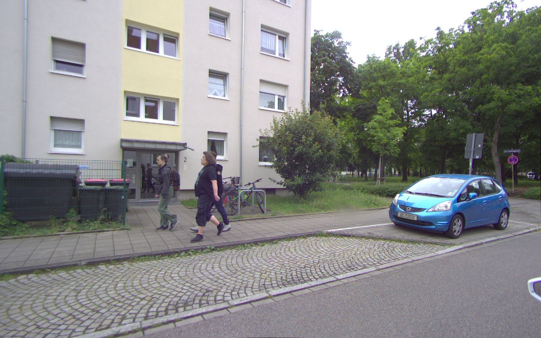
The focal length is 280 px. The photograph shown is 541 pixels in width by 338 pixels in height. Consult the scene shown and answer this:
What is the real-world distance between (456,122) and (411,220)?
1983cm

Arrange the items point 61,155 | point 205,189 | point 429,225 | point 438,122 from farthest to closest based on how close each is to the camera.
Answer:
point 438,122 → point 61,155 → point 429,225 → point 205,189

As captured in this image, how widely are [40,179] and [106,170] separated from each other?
498 cm

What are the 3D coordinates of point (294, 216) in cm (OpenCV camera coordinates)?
(69, 136, 864)

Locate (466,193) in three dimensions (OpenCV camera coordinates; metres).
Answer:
(4.88, 0.53, 6.99)

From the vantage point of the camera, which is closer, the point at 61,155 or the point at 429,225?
the point at 429,225

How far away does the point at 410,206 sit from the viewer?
23.5 ft

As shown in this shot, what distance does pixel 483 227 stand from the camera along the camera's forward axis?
795 cm

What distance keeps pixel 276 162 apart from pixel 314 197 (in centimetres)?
269

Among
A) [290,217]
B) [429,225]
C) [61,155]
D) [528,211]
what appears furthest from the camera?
[528,211]

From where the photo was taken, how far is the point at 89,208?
644 cm

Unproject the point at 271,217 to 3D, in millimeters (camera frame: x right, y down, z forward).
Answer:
(-31, 1345, 8296)

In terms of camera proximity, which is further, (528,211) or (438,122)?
(438,122)

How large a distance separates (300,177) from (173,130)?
5795mm

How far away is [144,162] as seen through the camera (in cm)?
1280

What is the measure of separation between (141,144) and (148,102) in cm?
405

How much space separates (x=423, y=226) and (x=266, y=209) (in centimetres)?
486

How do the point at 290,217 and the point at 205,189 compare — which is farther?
the point at 290,217

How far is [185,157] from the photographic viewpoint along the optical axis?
40.1 ft

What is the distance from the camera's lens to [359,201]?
11.1 meters

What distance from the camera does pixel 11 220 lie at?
5689 mm

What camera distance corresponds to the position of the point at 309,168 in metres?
12.2

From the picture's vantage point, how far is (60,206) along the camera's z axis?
6.11 meters
